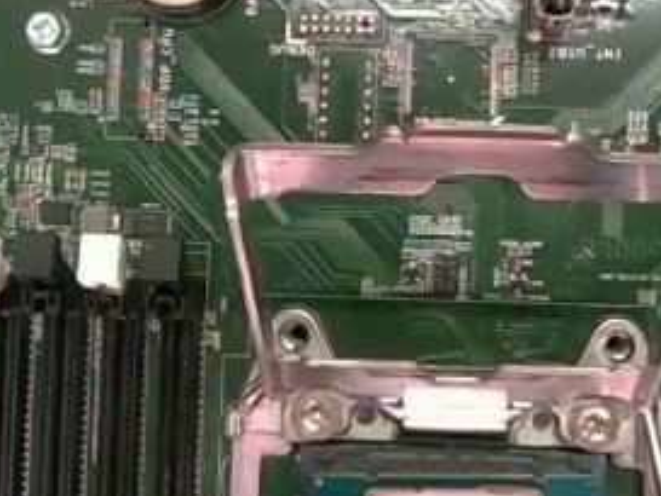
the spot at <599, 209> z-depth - 16.4 cm
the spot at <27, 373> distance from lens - 17.0 cm
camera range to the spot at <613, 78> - 16.4 cm
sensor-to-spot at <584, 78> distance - 16.5 cm
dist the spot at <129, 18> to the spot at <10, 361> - 6.3 cm
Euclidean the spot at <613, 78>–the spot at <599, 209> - 2.3 cm
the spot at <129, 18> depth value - 17.2 cm
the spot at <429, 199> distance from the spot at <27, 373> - 7.5 cm
